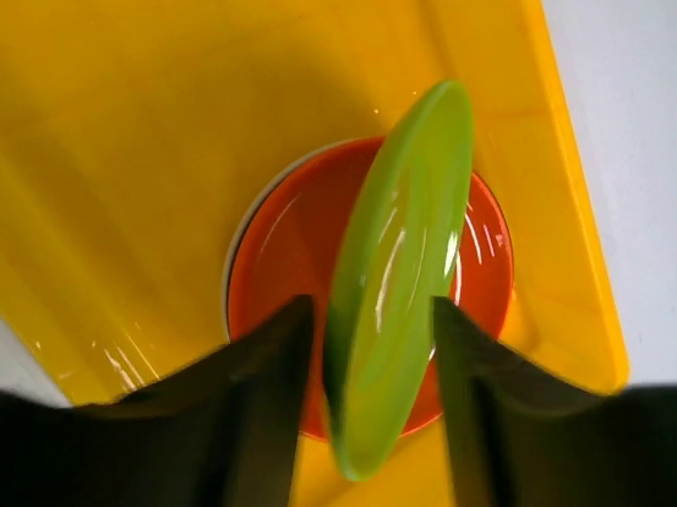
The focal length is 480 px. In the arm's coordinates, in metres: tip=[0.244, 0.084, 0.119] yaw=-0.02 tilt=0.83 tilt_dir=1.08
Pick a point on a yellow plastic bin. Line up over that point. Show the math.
Yellow plastic bin: pixel (164, 81)
Going straight down, the gripper lands at: (307, 267)
Gap right in the image: about -0.051 m
Gap up in the image: about 0.081 m
Image right, in the arm's axes = (cos(yaw), sin(yaw)) = (cos(-0.02), sin(-0.02)) = (1.000, -0.020)
Image up, in the arm's axes = (-sin(yaw), cos(yaw)) = (0.020, 1.000)
Move = gap right * image right + gap up * image up = -0.051 * (1.000, -0.020) + 0.081 * (0.020, 1.000) = (-0.049, 0.082) m
Goal = tip + move = (0.244, 0.084) + (-0.049, 0.082) = (0.195, 0.166) m
Length of the move = sqrt((-0.049)^2 + 0.082^2) = 0.096 m
Lined up already (within 0.02 m)? 0.096 >= 0.02, so no
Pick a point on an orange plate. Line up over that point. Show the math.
Orange plate: pixel (287, 251)
Going straight down, the gripper lands at: (307, 267)
Gap right in the image: about -0.009 m
Gap up in the image: about 0.008 m
Image right, in the arm's axes = (cos(yaw), sin(yaw)) = (cos(-0.02), sin(-0.02)) = (1.000, -0.020)
Image up, in the arm's axes = (-sin(yaw), cos(yaw)) = (0.020, 1.000)
Move = gap right * image right + gap up * image up = -0.009 * (1.000, -0.020) + 0.008 * (0.020, 1.000) = (-0.009, 0.008) m
Goal = tip + move = (0.244, 0.084) + (-0.009, 0.008) = (0.235, 0.092) m
Length of the move = sqrt((-0.009)^2 + 0.008^2) = 0.012 m
Lined up already (within 0.02 m)? 0.012 < 0.02, so yes
